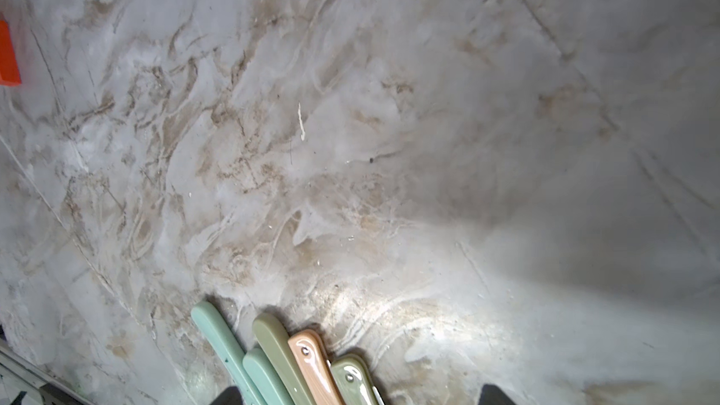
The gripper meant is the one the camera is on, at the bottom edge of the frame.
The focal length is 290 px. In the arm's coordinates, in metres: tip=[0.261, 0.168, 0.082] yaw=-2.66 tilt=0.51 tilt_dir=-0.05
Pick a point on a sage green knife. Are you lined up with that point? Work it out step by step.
Sage green knife: pixel (270, 332)
Spot straight below the gripper: (419, 313)
Error right in the picture: about -0.097 m
Error up in the picture: about -0.030 m
Picture right, in the arm's axes = (cos(yaw), sin(yaw)) = (cos(-2.66), sin(-2.66)) = (-0.886, -0.463)
Picture up, in the arm's axes = (-sin(yaw), cos(yaw)) = (0.463, -0.886)
Move = error right * picture right + error up * picture up = -0.097 * (-0.886, -0.463) + (-0.030) * (0.463, -0.886) = (0.072, 0.071) m
New position = tip + move = (0.261, 0.168) + (0.072, 0.071) = (0.333, 0.239) m
Distance to move = sqrt(0.072^2 + 0.071^2) = 0.101 m
Lined up (within 0.02 m)? 0.101 >= 0.02, so no
